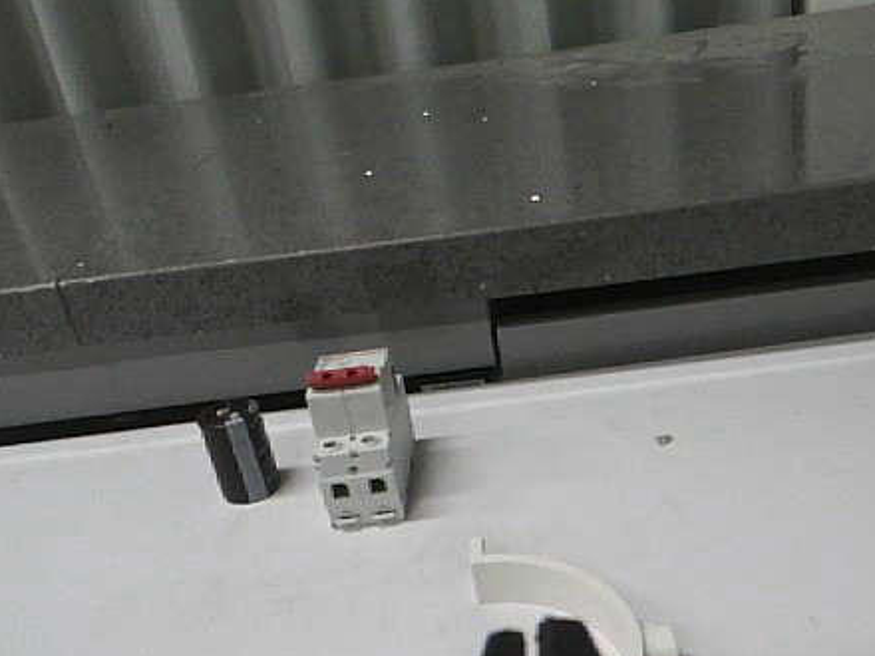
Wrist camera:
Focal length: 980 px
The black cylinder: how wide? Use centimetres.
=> ~2.7 centimeters
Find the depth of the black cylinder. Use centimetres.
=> ~47.4 centimeters
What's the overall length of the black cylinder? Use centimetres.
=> ~5.2 centimeters
